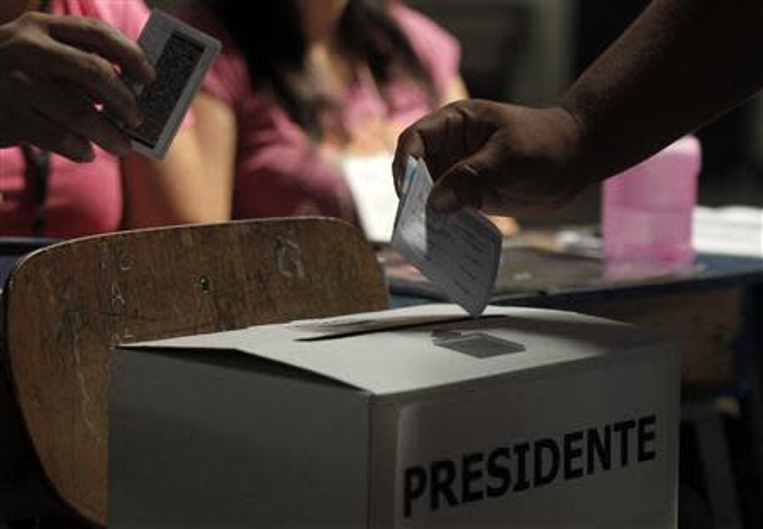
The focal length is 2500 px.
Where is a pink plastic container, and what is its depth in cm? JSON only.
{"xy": [653, 207], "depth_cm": 358.9}
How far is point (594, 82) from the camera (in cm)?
249.8
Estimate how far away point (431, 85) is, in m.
4.374
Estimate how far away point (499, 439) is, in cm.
219.9
